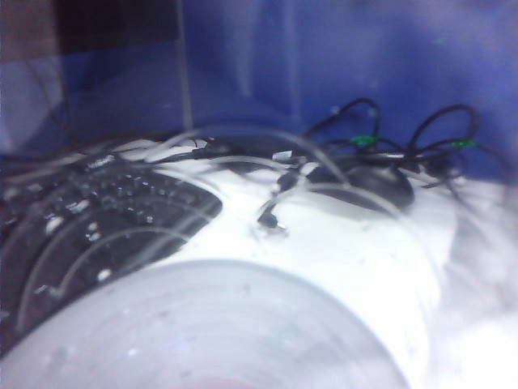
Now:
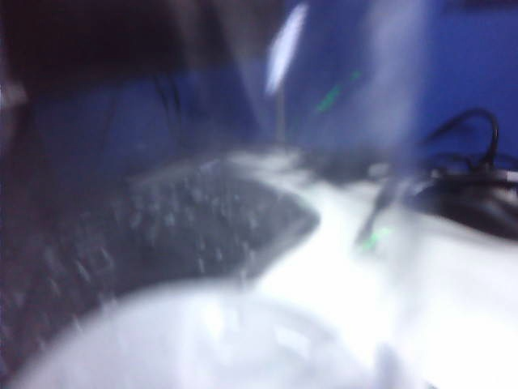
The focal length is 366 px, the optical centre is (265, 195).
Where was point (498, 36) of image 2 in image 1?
[377, 29]
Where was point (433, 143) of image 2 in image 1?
[328, 131]
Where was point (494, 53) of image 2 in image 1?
[375, 45]
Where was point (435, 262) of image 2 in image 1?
[328, 235]
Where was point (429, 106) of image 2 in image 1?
[322, 95]
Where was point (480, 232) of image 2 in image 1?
[366, 205]
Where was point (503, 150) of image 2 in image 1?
[386, 134]
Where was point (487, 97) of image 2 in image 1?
[371, 86]
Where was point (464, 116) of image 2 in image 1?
[353, 104]
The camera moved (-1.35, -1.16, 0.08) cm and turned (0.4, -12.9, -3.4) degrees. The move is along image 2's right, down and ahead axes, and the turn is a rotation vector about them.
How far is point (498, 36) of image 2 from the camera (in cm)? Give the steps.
Same point in image 1: (377, 29)
Lens distortion: small
Without the rotation = (377, 29) rotated by (-0.4, 12.9, 3.4) degrees = (486, 25)
Disparity in x = 486 − 498 = -12 px
Pixels from centre = 486 − 265 = 221 px
Depth = (focal length × move right − pixels from centre × move ahead) ÷ disparity = (366 × (-1.35) − 221 × 0.08) ÷ (-12) = (-494.1 − 17.68) ÷ (-12) = -511.78 ÷ (-12) = 42.6 cm
